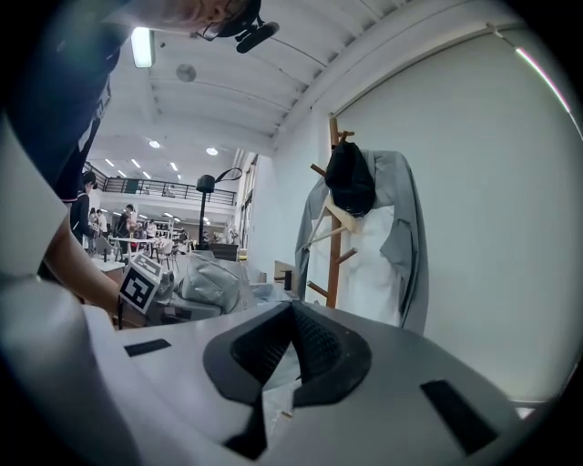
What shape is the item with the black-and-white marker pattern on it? It looks like a cube.
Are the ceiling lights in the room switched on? Yes, the ceiling lights are on.
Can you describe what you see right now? I see a large white indoor space with a person leaning in on the left, a wooden stand holding clothing against a pale wall, people in the background, and a gripper in the foreground.
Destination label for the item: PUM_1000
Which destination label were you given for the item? PUM_1000
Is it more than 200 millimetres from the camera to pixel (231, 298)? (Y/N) Y
